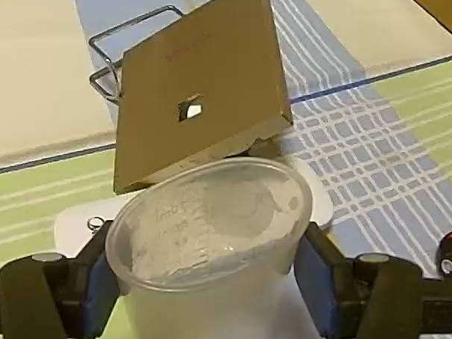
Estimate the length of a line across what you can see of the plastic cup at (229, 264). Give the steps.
Real span ≈ 4.3 cm
Opposite edges: (124, 299), (297, 242)
Span in the image = √((297 − 124)² + (299 − 242)²) = 182 px
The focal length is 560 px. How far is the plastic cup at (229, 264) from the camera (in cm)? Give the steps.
Distance from the camera = focal length × real span / span in the image = 560 × 4.3 / 182 = 13.2 cm
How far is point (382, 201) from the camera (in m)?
0.248
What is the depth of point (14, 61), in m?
0.295
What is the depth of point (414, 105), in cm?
29.7
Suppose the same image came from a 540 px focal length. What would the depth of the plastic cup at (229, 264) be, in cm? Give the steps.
Distance from the camera = focal length × real span / span in the image = 540 × 4.3 / 182 = 12.8 cm
